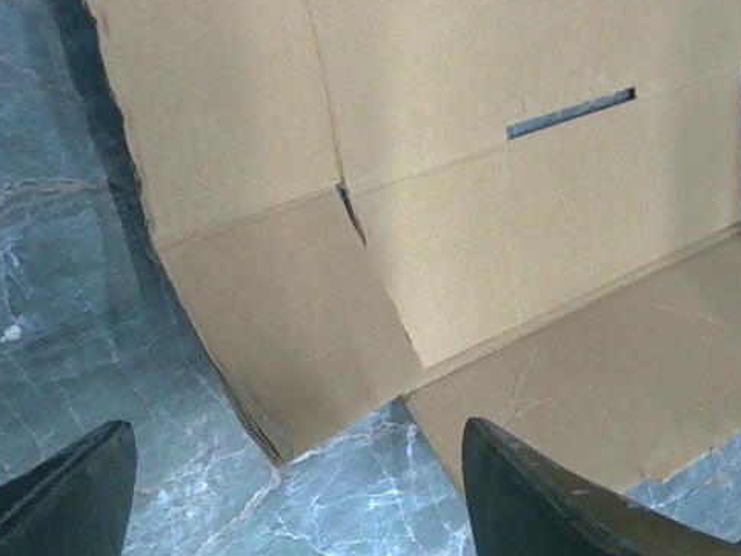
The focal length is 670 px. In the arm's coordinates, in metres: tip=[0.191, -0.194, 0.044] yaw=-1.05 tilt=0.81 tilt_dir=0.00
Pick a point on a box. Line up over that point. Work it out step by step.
Box: at (477, 260)
Where the gripper would land: (280, 424)
Offset right in the picture ≈ 0.083 m
Offset up in the picture ≈ 0.033 m
Picture right, in the arm's axes = (cos(yaw), sin(yaw)) = (cos(-1.05), sin(-1.05)) = (0.498, -0.867)
Picture up, in the arm's axes = (-sin(yaw), cos(yaw)) = (0.867, 0.498)
Move = offset right * picture right + offset up * picture up = 0.083 * (0.498, -0.867) + 0.033 * (0.867, 0.498) = (0.070, -0.056) m
New position = tip + move = (0.191, -0.194) + (0.070, -0.056) = (0.261, -0.250) m
Distance to move = sqrt(0.070^2 + (-0.056)^2) = 0.090 m
Lined up before the move (within 0.02 m)? 0.090 >= 0.02, so no
